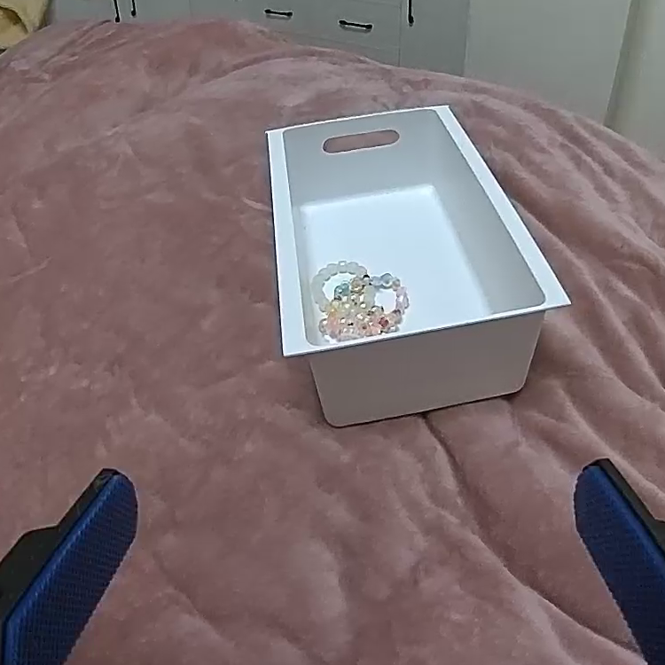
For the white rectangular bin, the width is 7.0 in.
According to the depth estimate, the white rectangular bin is 22.9 in from the camera.
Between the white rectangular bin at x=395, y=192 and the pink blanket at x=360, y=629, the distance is 17.2 in.
